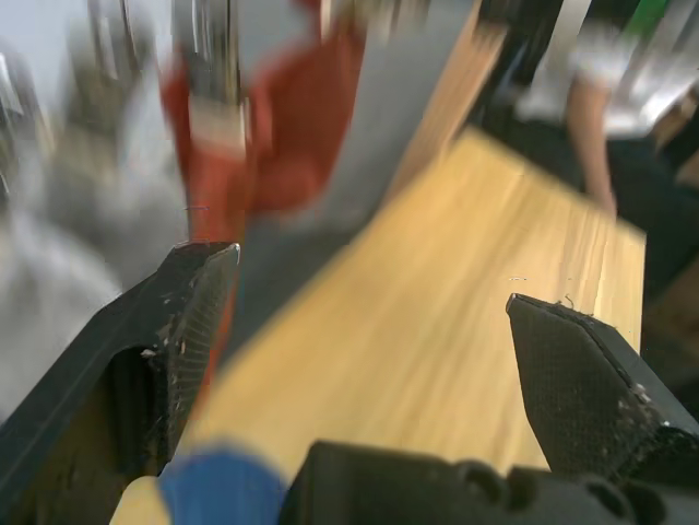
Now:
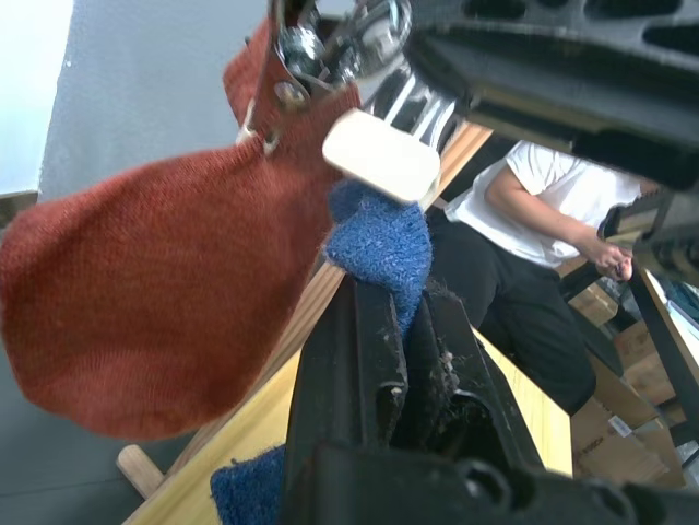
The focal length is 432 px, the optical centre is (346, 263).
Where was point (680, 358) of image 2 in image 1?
out of view
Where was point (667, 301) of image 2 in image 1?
out of view
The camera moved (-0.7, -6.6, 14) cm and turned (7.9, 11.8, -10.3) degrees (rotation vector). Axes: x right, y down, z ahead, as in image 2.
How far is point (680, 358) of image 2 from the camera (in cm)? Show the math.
In image 1: out of view, so can't triangulate
Depth by eye ≈ 75.6 cm
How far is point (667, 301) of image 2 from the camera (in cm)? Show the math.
In image 1: out of view, so can't triangulate
Depth by eye ≈ 89.0 cm
